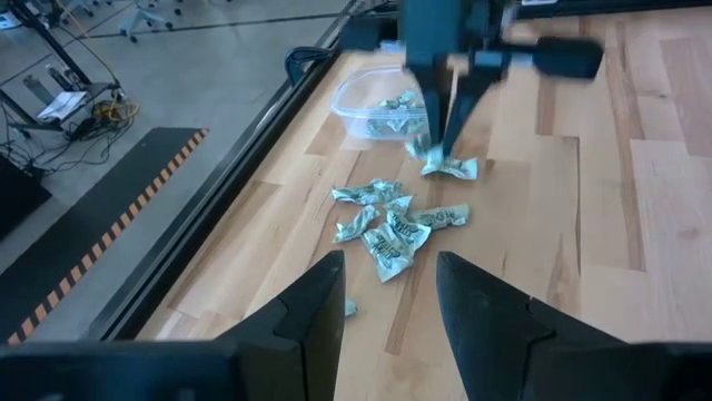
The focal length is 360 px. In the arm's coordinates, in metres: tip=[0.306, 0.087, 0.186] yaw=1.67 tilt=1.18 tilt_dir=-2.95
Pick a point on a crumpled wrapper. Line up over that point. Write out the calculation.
Crumpled wrapper: pixel (451, 167)
Spot straight below the gripper: below the picture
Error right in the picture ≈ 0.053 m
Error up in the picture ≈ 0.230 m
Picture right, in the arm's axes = (cos(yaw), sin(yaw)) = (cos(1.67), sin(1.67)) = (-0.099, 0.995)
Picture up, in the arm's axes = (-sin(yaw), cos(yaw)) = (-0.995, -0.099)
Move = error right × picture right + error up × picture up = 0.053 × (-0.099, 0.995) + 0.230 × (-0.995, -0.099) = (-0.234, 0.030) m
Goal = tip + move = (0.306, 0.087) + (-0.234, 0.030) = (0.072, 0.117) m
Length of the move = √((-0.234)² + 0.030²) = 0.236 m
Already lined up (within 0.02 m)? 0.236 ≥ 0.02, so no
